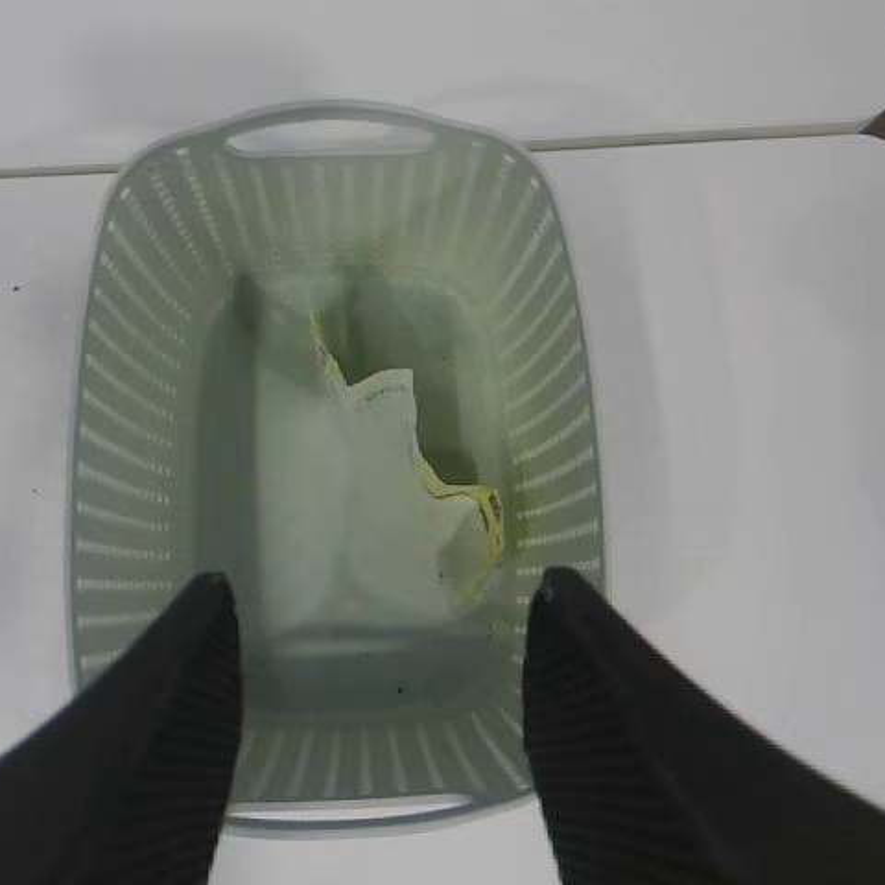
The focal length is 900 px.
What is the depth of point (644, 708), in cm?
8.3
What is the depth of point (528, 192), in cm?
29.3
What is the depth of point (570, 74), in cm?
39.6
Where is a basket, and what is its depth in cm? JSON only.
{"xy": [423, 231], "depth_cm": 34.4}
